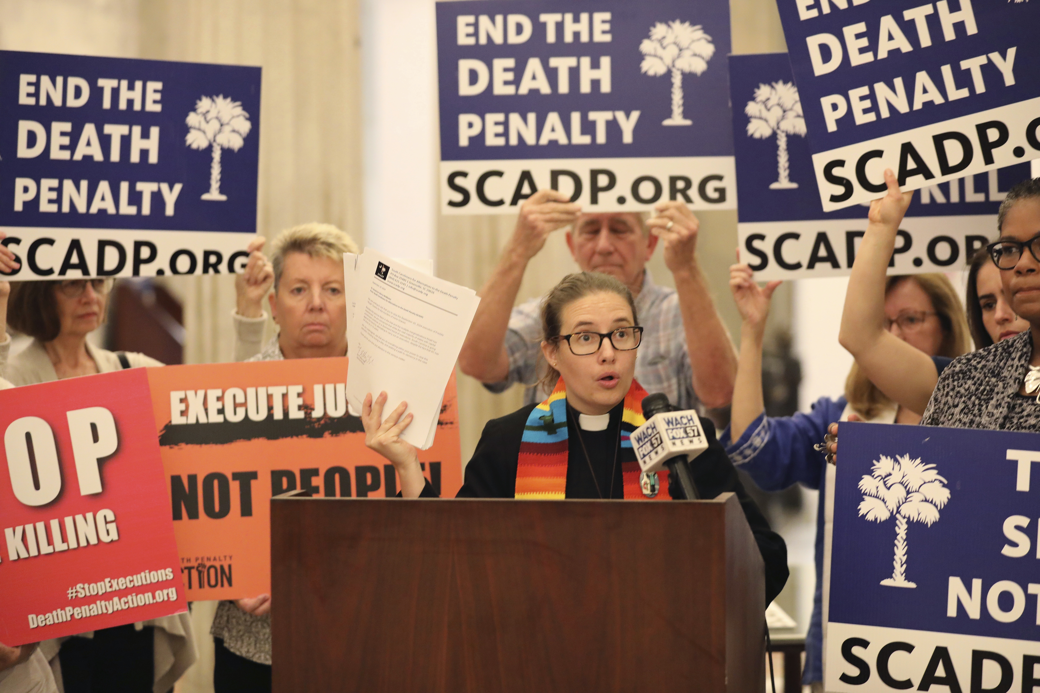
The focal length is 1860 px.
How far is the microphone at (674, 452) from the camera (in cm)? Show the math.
Edges: (647, 395), (698, 498)
True span across the view ≈ 16.2 cm
Apparent span = √((698 - 647)² + (498 - 395)²) = 115 px
Depth = focal length × true span / apparent span = 1860 × 16.2 / 115 = 262.0 cm
